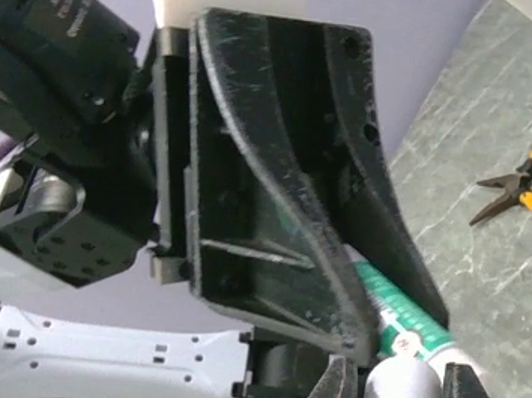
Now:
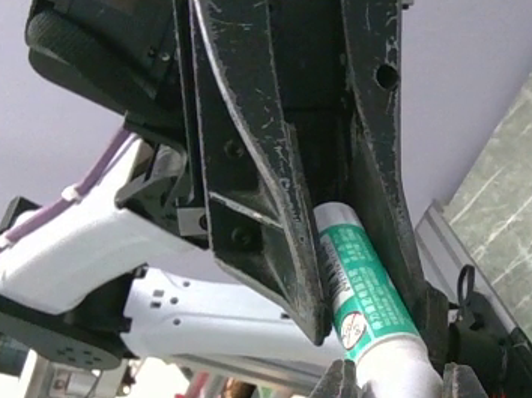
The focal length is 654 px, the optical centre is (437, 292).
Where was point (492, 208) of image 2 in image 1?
hidden
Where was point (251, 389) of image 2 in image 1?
out of view
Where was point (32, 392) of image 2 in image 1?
out of view
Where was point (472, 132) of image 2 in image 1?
hidden
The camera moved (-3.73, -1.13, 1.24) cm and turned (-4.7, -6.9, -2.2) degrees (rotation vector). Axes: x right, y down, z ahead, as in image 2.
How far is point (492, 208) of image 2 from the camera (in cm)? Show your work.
Match in image 1: hidden, so can't triangulate
Estimated depth ~ 73.5 cm
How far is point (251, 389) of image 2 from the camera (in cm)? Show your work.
Match in image 1: out of view, so can't triangulate
Estimated depth ~ 115.8 cm
